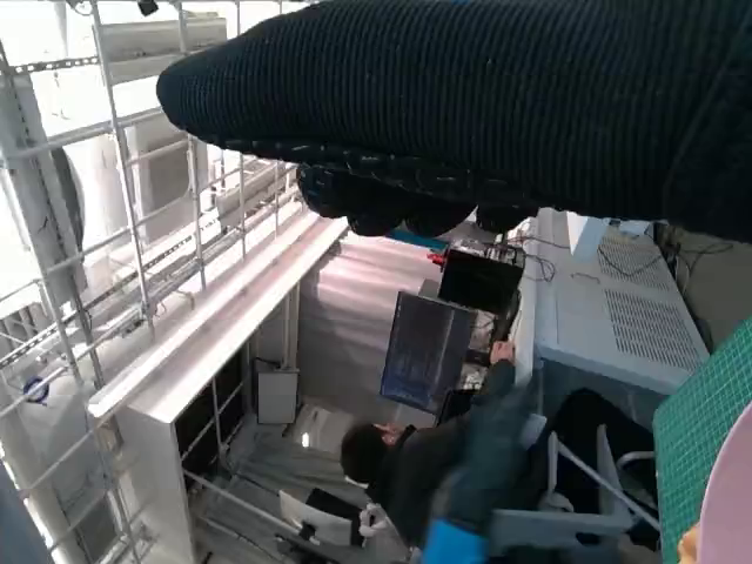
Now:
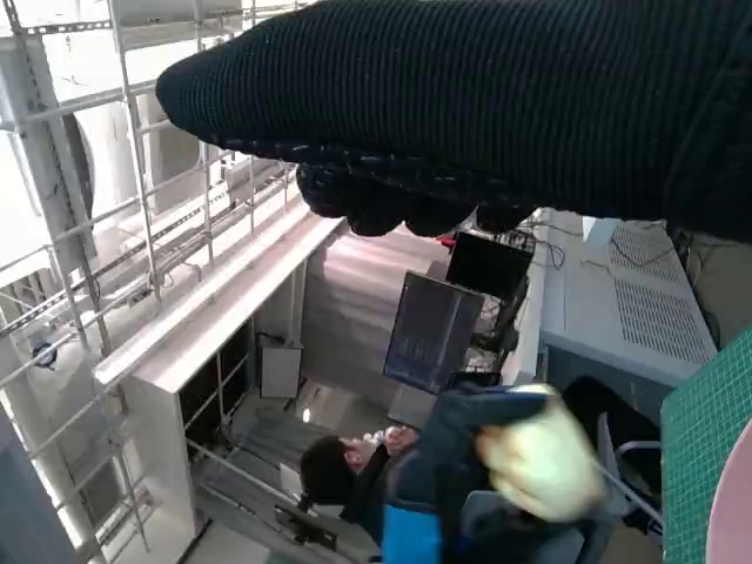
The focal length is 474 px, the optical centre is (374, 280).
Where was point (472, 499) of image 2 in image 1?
moved
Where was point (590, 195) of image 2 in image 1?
on the gripper
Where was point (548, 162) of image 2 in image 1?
on the gripper
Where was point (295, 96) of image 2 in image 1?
on the gripper
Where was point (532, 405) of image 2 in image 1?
moved
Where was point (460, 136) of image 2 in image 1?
on the gripper
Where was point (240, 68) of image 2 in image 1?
on the gripper
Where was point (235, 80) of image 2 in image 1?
on the gripper
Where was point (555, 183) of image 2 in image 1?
on the gripper
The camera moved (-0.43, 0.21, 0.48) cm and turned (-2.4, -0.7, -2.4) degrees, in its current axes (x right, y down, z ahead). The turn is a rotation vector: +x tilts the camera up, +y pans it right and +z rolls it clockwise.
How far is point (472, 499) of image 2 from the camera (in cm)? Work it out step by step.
In image 1: it moved, so can't triangulate
Estimated depth ≈ 20.2 cm
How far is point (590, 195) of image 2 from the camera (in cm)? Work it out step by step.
In image 1: it moves with the camera, so can't triangulate
Estimated depth ≈ 6.3 cm
